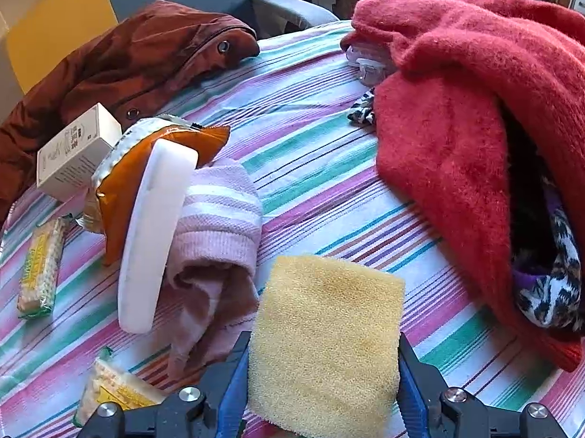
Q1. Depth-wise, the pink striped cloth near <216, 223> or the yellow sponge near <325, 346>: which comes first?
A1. The yellow sponge

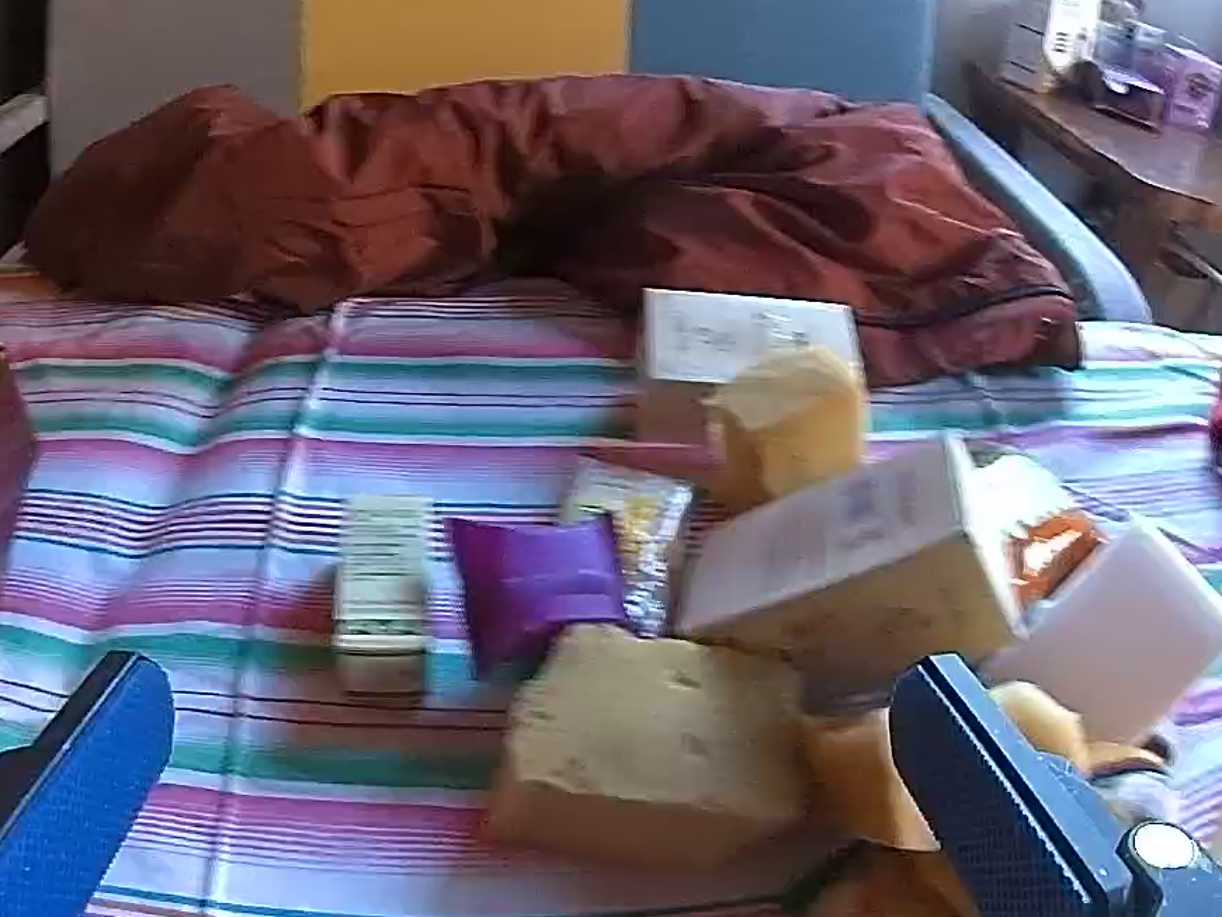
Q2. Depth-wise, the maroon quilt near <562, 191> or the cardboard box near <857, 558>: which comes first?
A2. The cardboard box

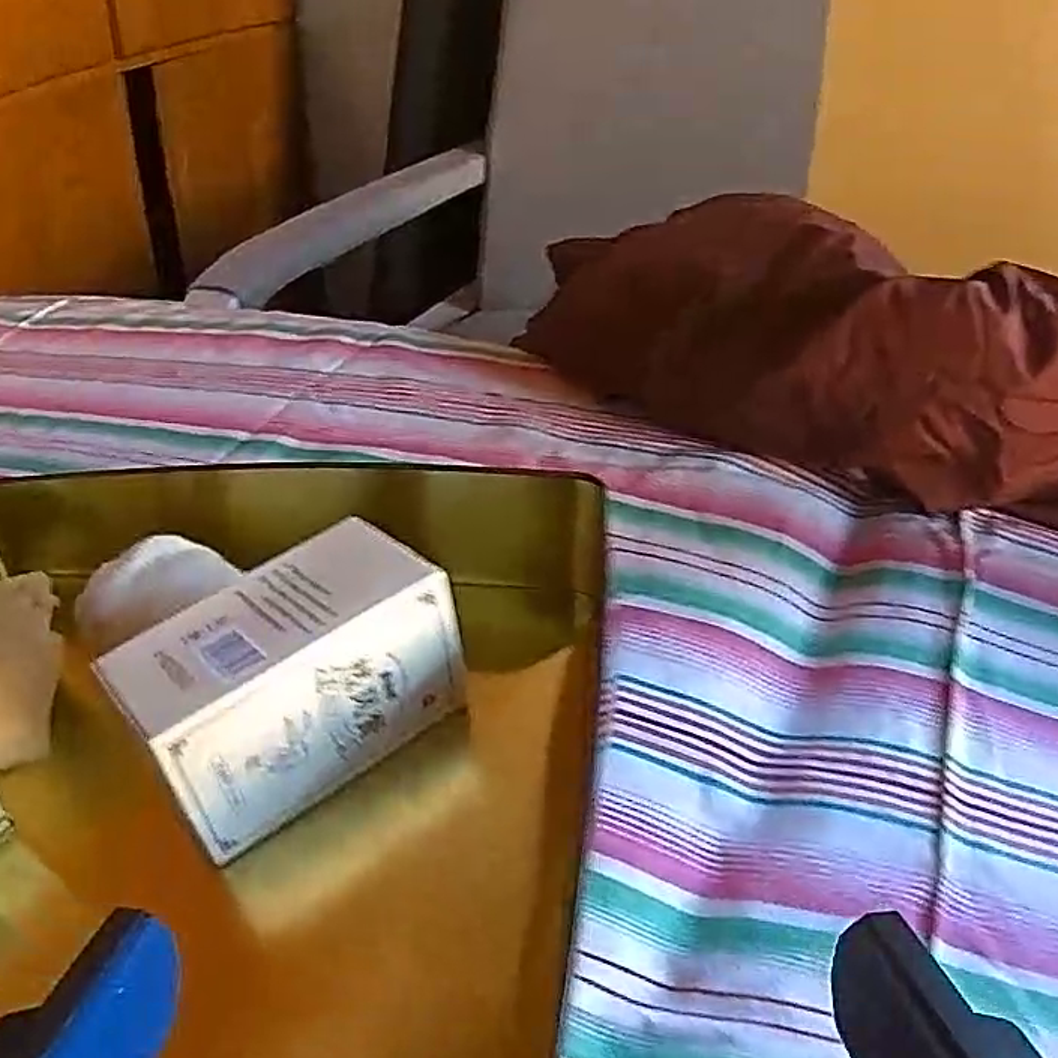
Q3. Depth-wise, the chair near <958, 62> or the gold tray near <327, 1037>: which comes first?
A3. The gold tray

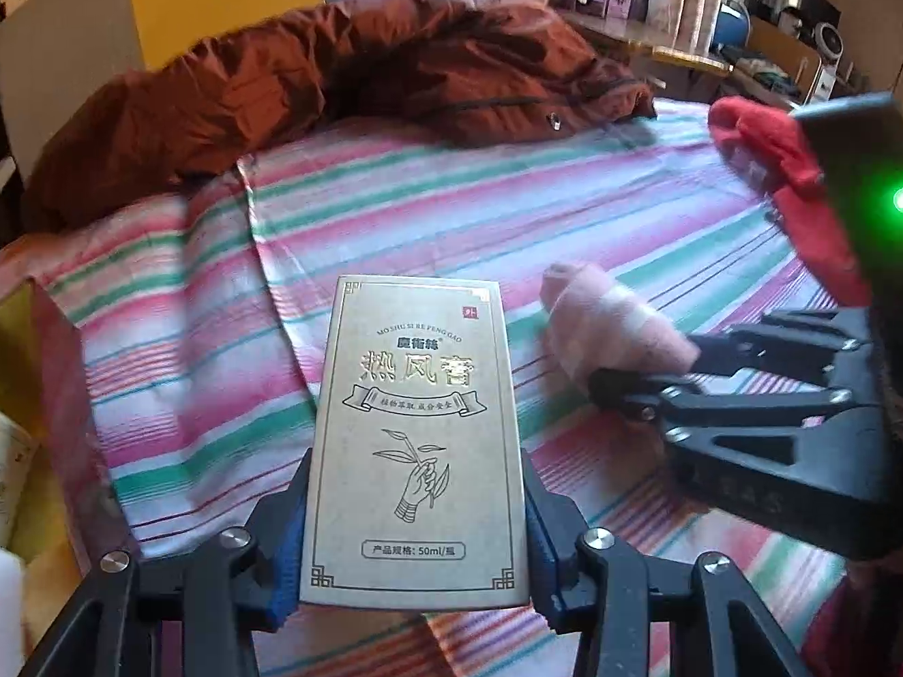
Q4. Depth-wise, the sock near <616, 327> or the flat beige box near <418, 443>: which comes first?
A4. The flat beige box

